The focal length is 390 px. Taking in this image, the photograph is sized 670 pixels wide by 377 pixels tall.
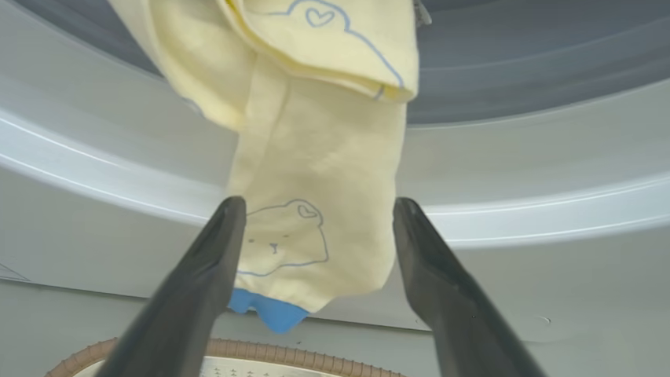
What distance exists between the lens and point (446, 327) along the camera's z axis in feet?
0.25

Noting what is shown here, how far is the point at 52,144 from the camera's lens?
0.18m

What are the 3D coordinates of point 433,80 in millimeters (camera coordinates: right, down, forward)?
(39, -43, 152)

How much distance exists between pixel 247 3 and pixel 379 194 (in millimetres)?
85

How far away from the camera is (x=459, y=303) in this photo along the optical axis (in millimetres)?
75

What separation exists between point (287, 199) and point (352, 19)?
7.7 centimetres

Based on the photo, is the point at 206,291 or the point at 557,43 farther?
the point at 557,43

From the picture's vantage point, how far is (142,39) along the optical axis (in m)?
0.12

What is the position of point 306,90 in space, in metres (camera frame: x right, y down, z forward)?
(-0.010, -0.035, 0.134)

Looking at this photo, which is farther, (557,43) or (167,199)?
(167,199)

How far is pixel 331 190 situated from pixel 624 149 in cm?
13.5

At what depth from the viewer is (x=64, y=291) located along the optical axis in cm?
38.8

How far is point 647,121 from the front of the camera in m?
0.16

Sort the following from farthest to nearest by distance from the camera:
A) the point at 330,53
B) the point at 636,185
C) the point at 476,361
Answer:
the point at 636,185 → the point at 330,53 → the point at 476,361

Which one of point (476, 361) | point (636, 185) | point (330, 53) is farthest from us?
point (636, 185)

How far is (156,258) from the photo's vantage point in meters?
0.27

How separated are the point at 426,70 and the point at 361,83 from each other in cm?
3.9

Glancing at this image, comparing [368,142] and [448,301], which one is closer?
[448,301]

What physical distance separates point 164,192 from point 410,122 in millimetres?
138

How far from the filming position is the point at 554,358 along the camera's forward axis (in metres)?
0.48

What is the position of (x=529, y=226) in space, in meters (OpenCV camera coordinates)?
(0.106, 0.020, 0.216)

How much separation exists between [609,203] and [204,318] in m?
0.21

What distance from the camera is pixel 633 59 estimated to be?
132 millimetres
